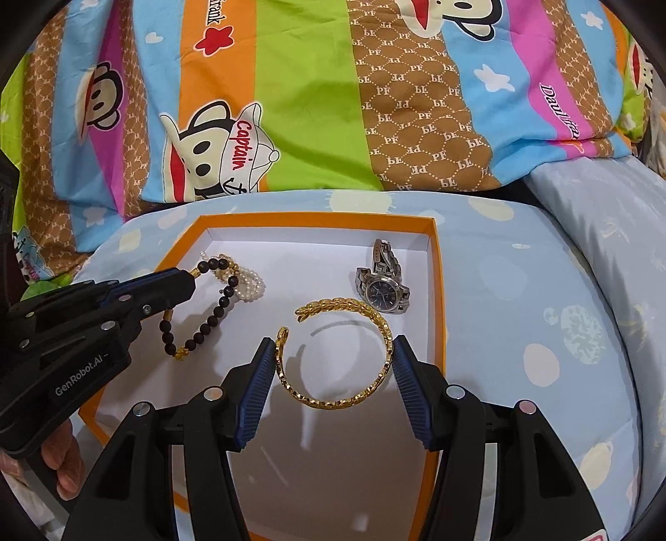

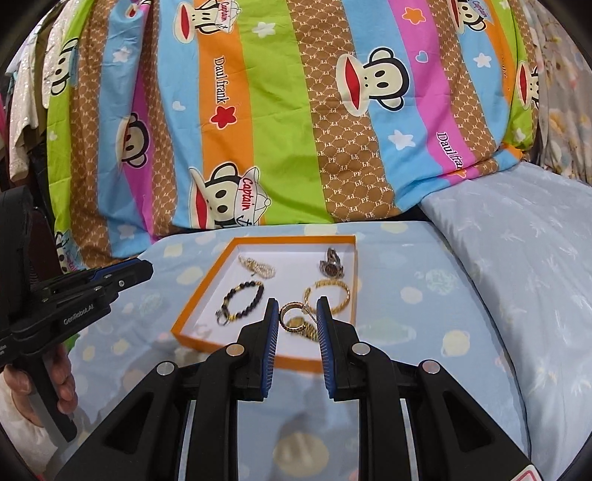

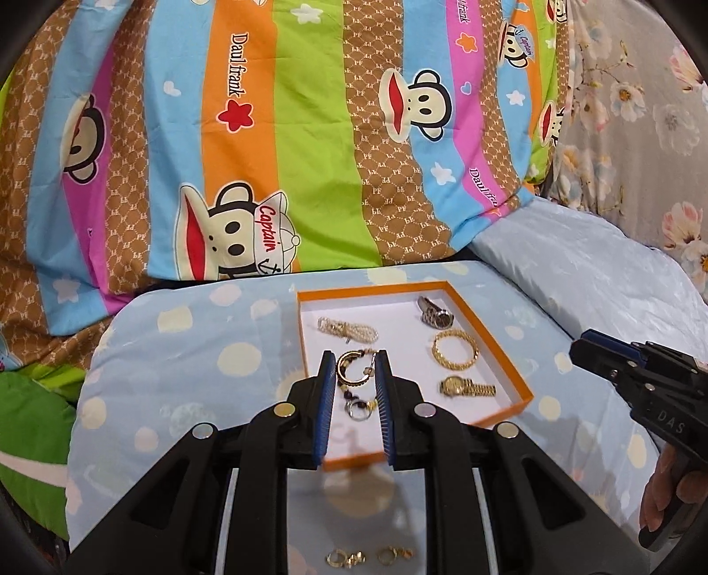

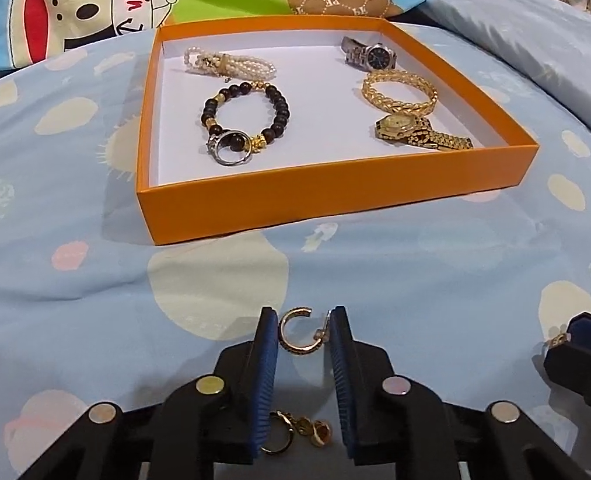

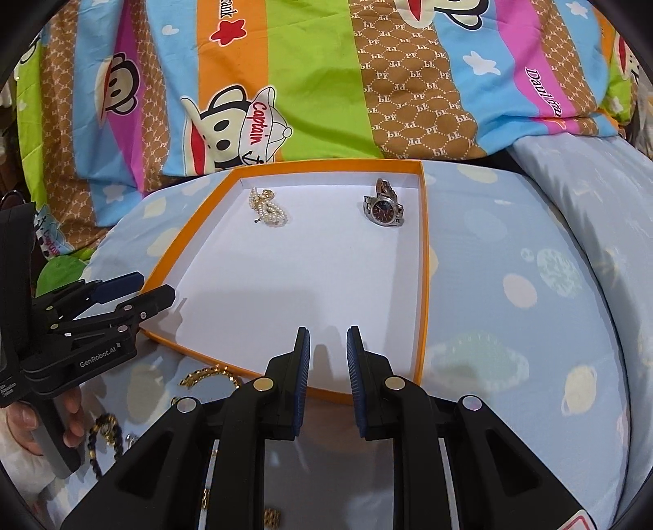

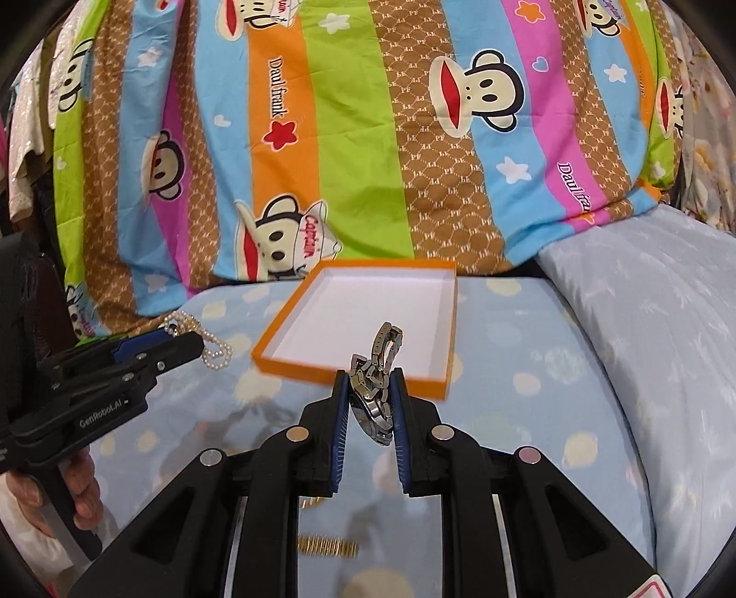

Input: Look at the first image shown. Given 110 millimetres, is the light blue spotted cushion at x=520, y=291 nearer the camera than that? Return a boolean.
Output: False
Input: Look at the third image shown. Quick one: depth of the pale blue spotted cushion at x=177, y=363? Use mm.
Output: 246 millimetres, roughly.
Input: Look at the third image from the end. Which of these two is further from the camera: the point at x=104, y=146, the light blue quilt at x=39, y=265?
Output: The point at x=104, y=146 is further away.
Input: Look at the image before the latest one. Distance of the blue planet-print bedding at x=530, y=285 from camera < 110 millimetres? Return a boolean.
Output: False
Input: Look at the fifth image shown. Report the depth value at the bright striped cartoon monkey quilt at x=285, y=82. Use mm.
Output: That's 306 millimetres.
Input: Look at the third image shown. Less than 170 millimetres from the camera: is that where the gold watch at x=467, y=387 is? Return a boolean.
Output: False
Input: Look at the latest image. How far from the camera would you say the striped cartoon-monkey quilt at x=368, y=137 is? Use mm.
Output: Close to 444 millimetres.
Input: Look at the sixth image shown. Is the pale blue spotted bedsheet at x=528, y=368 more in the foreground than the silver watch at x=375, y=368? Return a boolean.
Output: False
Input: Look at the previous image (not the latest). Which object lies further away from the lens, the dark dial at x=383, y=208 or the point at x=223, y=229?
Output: That's the point at x=223, y=229.
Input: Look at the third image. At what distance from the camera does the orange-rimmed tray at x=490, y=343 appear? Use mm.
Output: Its depth is about 281 millimetres.
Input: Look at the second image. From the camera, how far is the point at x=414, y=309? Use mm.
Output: The camera is 242 millimetres from the point at x=414, y=309.
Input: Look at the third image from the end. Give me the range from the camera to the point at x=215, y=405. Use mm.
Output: It's roughly 74 millimetres from the lens.
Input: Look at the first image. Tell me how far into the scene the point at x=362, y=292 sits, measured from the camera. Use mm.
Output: The point at x=362, y=292 sits about 164 millimetres away.
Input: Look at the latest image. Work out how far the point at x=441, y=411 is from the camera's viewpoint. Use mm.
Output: About 238 millimetres.
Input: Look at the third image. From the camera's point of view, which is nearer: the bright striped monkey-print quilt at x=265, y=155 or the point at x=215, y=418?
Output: The point at x=215, y=418 is the nearer one.
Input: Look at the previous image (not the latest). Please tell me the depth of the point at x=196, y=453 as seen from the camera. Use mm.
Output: The camera is 50 millimetres from the point at x=196, y=453.
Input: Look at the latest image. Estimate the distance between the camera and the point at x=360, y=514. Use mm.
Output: 175 millimetres, roughly.
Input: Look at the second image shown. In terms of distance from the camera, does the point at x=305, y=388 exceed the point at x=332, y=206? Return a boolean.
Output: False
